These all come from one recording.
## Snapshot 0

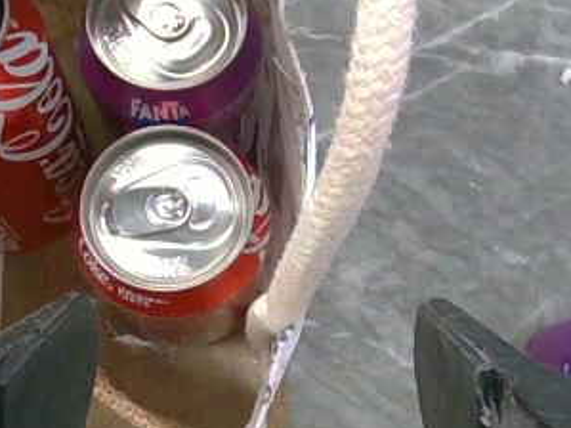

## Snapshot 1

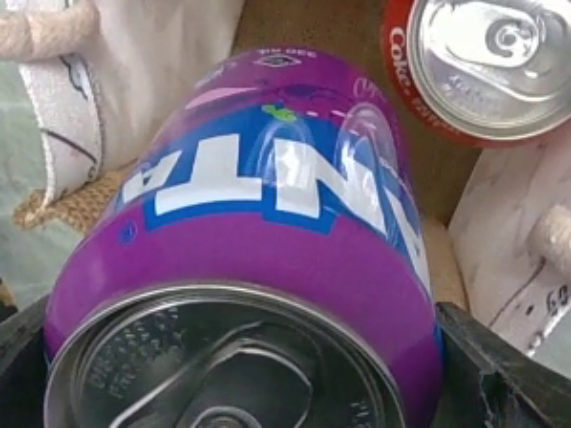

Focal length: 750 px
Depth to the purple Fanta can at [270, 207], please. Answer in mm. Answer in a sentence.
The depth at the purple Fanta can at [270, 207] is 110 millimeters.
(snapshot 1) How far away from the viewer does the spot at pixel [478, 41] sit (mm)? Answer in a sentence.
The spot at pixel [478, 41] has a depth from the camera of 197 millimeters.
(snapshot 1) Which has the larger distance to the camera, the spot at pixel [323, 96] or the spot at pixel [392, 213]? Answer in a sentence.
Of the spot at pixel [323, 96] and the spot at pixel [392, 213], the one sitting further away is the spot at pixel [323, 96].
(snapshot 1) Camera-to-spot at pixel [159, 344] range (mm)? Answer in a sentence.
The estimated depth of the spot at pixel [159, 344] from the camera is 102 millimeters.
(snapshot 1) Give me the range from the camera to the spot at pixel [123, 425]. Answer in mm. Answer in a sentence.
The distance between the lens and the spot at pixel [123, 425] is 107 millimeters.
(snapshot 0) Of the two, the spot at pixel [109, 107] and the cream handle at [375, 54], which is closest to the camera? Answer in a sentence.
Of the spot at pixel [109, 107] and the cream handle at [375, 54], the shallower in depth is the cream handle at [375, 54].
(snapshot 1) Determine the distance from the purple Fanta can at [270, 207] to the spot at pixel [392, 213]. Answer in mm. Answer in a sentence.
The estimated distance from the spot at pixel [392, 213] to the purple Fanta can at [270, 207] is 27 millimeters.
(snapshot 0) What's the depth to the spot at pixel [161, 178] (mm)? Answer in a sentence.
The camera is separated from the spot at pixel [161, 178] by 237 millimeters.
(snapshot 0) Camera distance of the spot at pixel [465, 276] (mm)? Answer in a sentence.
The spot at pixel [465, 276] has a depth from the camera of 354 millimeters.
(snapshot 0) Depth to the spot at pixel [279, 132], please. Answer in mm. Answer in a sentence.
Looking through the camera, the spot at pixel [279, 132] is about 255 millimeters away.
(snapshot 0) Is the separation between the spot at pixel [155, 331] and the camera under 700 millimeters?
yes
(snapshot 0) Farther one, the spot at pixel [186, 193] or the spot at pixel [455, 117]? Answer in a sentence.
Of the spot at pixel [186, 193] and the spot at pixel [455, 117], the one sitting further away is the spot at pixel [455, 117].
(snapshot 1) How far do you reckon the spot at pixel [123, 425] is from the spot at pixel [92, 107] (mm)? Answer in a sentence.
The real-world distance between the spot at pixel [123, 425] and the spot at pixel [92, 107] is approximately 113 millimeters.
